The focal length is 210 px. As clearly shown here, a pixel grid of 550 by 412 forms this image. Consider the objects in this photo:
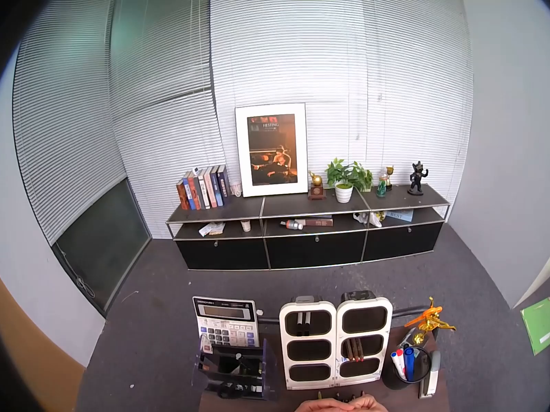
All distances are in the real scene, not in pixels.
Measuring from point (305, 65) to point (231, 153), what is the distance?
85.2cm

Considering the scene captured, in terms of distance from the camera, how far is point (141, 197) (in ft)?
6.073

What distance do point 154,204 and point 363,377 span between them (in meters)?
2.156

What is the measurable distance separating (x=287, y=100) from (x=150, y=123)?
1.155 meters

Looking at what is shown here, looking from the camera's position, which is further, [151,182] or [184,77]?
[151,182]

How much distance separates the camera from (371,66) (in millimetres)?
1152

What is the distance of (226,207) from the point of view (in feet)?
5.075

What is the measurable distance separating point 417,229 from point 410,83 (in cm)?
114.1

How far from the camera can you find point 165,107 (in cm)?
140.4

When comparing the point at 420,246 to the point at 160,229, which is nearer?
the point at 420,246

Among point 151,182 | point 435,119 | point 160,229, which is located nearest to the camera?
point 435,119

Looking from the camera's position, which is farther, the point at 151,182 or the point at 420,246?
the point at 151,182

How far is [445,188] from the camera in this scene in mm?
1480

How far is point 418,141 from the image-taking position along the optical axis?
4.449 feet

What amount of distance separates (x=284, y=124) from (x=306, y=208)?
0.627 metres

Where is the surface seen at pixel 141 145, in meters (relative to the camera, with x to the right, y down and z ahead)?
(-1.213, -0.533, 1.571)

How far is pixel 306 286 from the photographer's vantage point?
1470mm

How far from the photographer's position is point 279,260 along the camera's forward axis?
1.981 meters

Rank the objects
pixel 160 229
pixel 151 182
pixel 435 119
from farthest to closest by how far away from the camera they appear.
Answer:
pixel 160 229 > pixel 151 182 > pixel 435 119

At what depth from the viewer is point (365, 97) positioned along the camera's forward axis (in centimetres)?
129.1

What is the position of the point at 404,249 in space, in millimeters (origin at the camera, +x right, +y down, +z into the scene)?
(1009, 346, 1419)

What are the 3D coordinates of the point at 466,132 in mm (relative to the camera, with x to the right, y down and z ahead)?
(1686, -678, 1217)

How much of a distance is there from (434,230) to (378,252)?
0.541 metres
